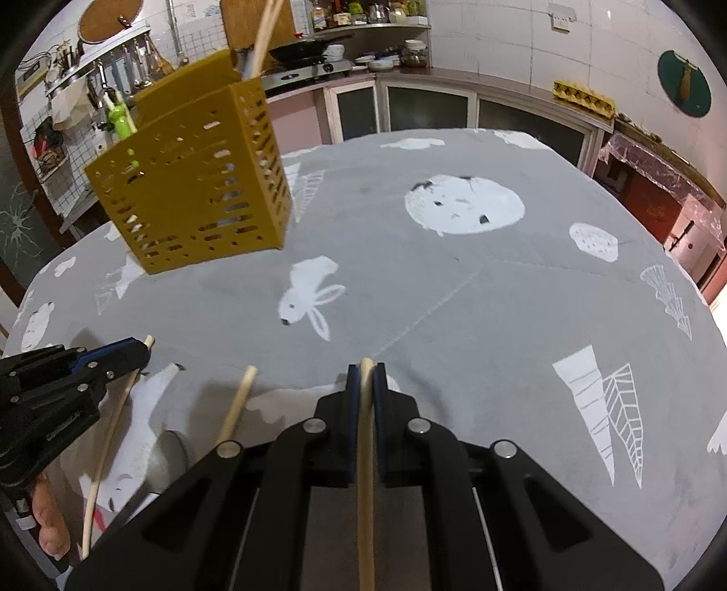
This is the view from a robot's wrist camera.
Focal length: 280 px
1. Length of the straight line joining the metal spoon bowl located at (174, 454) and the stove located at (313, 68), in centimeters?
That's roughly 139.4 centimeters.
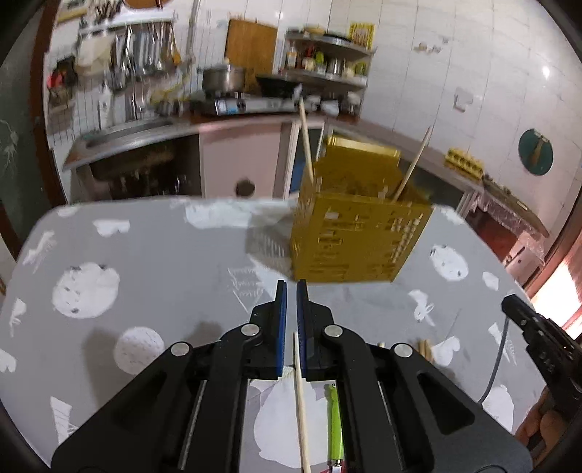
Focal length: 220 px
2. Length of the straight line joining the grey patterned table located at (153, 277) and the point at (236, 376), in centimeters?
That's roughly 24.7 centimeters.
